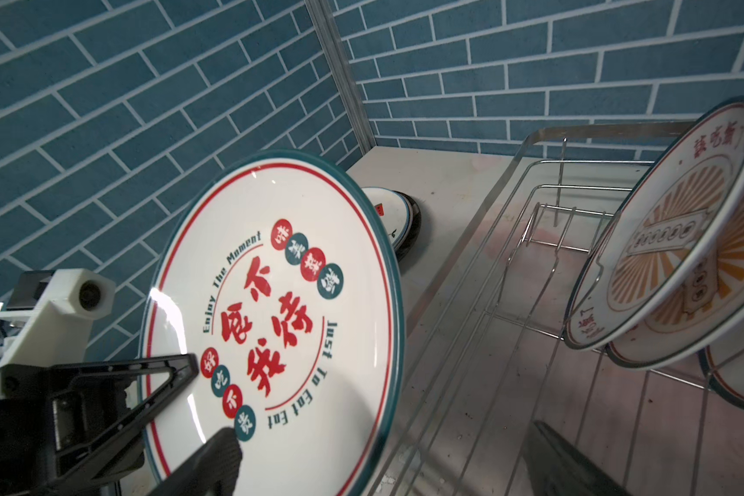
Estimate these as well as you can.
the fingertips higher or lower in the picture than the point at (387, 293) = lower
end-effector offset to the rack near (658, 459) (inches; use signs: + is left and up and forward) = (-8, -5, +3)
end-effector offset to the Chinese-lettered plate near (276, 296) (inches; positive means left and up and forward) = (+2, +0, +3)
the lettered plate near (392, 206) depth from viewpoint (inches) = 19
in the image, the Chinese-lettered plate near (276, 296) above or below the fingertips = above
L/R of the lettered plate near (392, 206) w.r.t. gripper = right
